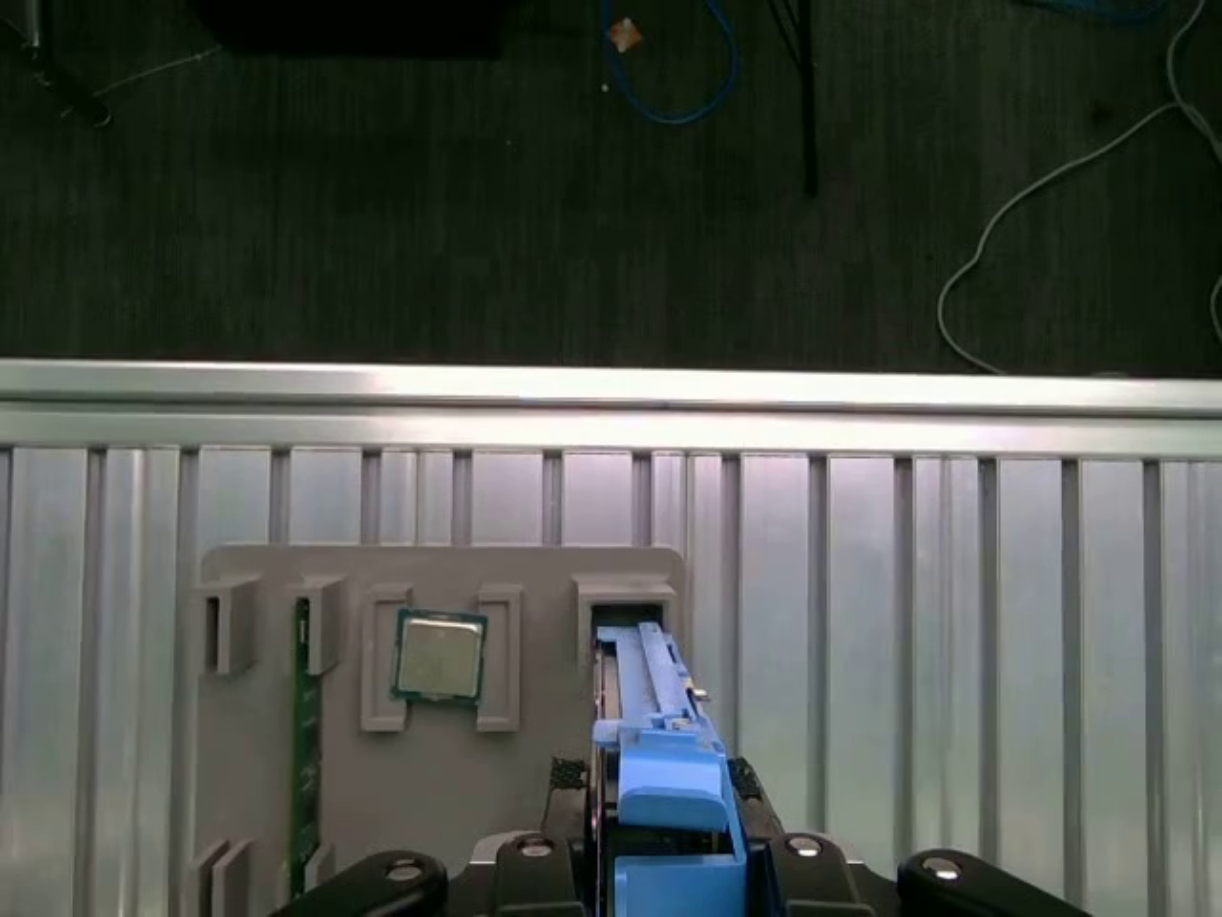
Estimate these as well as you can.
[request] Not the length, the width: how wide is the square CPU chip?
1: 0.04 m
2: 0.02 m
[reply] 1
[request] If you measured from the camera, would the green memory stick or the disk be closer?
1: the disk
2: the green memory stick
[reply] 1
